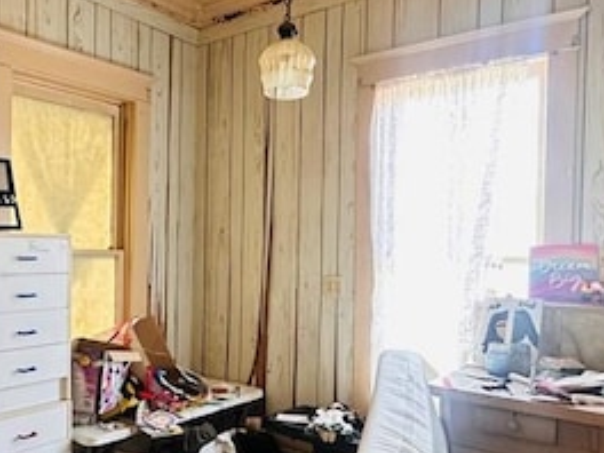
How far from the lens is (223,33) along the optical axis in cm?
350

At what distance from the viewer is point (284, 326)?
10.4 feet

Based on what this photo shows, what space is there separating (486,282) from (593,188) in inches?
21.4

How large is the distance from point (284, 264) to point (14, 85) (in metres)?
1.64

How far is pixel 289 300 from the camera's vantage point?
10.4ft

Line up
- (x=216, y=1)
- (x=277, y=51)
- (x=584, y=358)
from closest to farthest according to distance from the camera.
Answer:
(x=277, y=51), (x=584, y=358), (x=216, y=1)

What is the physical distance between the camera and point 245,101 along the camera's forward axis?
3387mm

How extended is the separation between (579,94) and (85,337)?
8.35ft

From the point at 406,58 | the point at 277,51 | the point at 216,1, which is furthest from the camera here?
the point at 216,1

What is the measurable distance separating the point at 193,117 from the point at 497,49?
1.75m

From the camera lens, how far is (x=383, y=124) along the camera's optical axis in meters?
2.92

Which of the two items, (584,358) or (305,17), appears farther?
(305,17)

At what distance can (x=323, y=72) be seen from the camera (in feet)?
10.2

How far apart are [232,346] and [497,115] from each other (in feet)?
6.18

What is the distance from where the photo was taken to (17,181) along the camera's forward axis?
104 inches

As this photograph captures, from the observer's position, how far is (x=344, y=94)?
9.98 feet

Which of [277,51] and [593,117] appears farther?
[593,117]

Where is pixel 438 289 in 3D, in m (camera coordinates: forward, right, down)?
(2.70, 0.60, 0.30)

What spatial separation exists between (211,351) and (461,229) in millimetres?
1674

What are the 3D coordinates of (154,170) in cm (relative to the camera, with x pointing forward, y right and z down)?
(325, -88, -31)

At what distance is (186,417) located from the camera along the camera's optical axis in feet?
8.37

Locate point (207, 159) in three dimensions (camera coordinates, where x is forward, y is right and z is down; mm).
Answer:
(3530, -620, -404)

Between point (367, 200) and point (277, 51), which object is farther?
point (367, 200)
